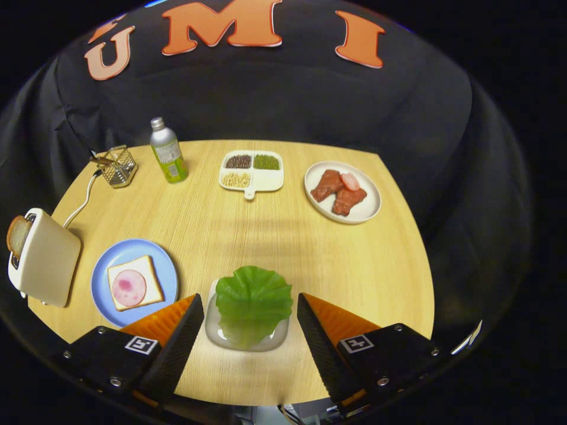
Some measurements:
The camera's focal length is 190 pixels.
What's the camera's distance to the bread slice at 135,282? Use m.
Answer: 0.241
Which object, the spot at 183,150 or the small tray at 217,333, has more distance to the camera?
Answer: spot at 183,150
From where the camera stands, is the spot at 129,320 or the spot at 98,134 closer?
Answer: spot at 129,320
Does the spot at 405,168 appear closer to the camera than the spot at 208,303 in this picture?
Answer: no
How far does the spot at 341,169 lie from the point of view of this shot? Use m.
Answer: 0.518
Is the spot at 220,213 less than 0.6 meters away from where the picture was taken?
Answer: yes
How much distance lies between the bread slice at 135,282 and the spot at 341,169, point to point? Use m.
Answer: 0.572
